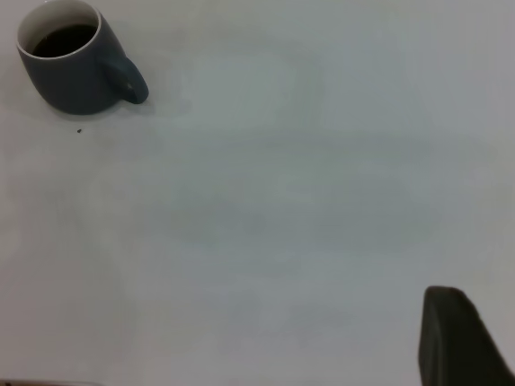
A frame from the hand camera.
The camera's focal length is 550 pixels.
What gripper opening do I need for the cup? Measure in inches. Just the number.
3.8
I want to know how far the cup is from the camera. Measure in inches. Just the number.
20.7
